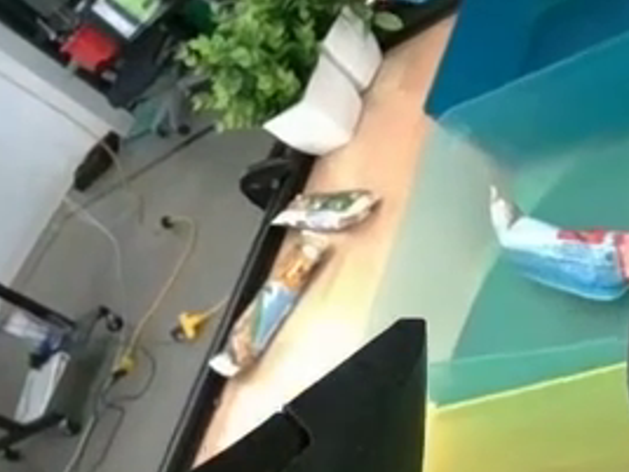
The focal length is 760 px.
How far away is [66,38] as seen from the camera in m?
2.967

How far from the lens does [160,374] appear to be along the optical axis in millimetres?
2978

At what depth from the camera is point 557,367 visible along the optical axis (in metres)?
0.306

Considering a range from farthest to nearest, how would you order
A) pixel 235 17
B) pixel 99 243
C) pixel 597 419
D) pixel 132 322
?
pixel 99 243
pixel 132 322
pixel 235 17
pixel 597 419

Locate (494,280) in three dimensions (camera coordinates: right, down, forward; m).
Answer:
(0.112, 0.028, 0.462)

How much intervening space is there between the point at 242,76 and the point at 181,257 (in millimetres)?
2884

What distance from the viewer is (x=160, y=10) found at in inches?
104.77

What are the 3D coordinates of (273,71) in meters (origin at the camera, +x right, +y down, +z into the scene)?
(-0.035, -0.147, 0.692)

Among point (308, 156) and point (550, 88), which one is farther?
point (308, 156)

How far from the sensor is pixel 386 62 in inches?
30.65

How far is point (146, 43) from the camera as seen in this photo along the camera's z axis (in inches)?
114.39

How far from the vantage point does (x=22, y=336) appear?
387.5 cm

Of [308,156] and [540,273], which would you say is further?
[308,156]

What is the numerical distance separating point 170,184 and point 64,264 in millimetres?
914

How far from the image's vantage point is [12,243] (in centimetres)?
475.3

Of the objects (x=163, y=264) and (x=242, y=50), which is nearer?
(x=242, y=50)

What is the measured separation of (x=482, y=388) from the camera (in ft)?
1.130

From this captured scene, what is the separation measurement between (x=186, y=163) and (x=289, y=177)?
3.609 m

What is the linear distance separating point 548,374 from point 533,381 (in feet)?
0.034

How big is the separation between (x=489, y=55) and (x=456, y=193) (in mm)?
134

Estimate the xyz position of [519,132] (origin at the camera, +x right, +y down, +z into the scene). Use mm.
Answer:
(132, -66, 473)

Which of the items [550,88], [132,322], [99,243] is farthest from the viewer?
[99,243]

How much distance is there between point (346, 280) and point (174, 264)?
3.010 metres
